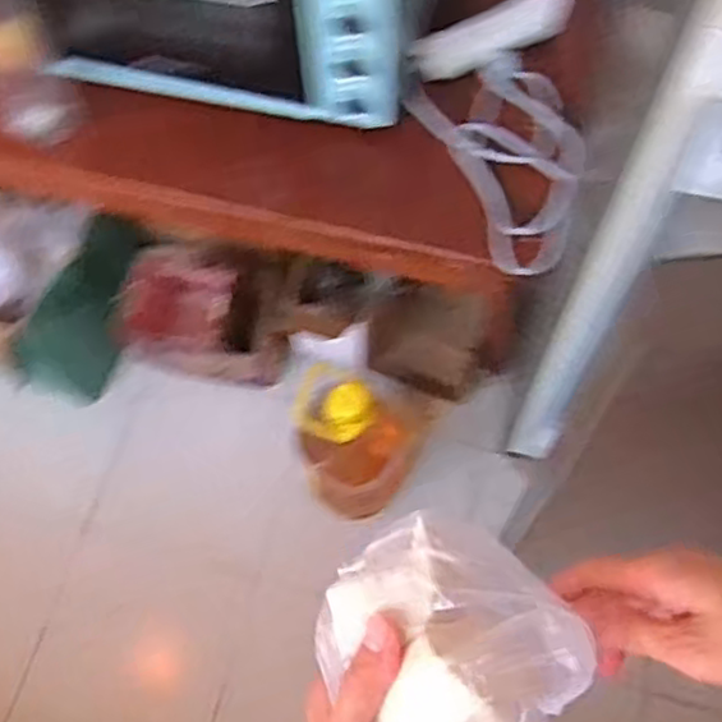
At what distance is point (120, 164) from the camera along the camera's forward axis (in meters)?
1.17

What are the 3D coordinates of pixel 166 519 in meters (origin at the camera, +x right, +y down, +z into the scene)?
(-0.316, 0.255, 1.356)

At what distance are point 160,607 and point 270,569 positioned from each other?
0.18 m

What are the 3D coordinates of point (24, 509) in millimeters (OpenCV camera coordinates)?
(-556, 243, 1371)

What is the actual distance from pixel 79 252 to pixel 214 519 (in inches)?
18.59

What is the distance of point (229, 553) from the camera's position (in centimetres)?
134.1

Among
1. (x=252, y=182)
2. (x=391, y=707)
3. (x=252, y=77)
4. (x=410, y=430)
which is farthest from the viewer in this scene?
(x=410, y=430)

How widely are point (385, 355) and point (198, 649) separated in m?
0.54

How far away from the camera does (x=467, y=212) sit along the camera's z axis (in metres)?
1.16

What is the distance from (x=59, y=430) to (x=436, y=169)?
770mm

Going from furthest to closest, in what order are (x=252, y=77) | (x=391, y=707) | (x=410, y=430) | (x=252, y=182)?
1. (x=410, y=430)
2. (x=252, y=182)
3. (x=252, y=77)
4. (x=391, y=707)

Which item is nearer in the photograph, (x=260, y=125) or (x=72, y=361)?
(x=260, y=125)

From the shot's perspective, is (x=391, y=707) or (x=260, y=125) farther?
(x=260, y=125)

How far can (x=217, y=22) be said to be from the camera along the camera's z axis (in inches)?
39.52

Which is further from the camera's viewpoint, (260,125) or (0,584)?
(0,584)

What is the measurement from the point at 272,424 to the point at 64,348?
0.37 metres

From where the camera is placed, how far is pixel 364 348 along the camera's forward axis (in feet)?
4.13

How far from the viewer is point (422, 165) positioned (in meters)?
1.15

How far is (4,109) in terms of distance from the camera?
43.35 inches

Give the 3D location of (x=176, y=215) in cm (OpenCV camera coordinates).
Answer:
(-27.2, -21.5, 121.6)

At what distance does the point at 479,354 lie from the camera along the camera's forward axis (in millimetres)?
1315

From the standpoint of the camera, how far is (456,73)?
1134 mm

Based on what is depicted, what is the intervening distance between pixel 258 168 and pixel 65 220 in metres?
0.30
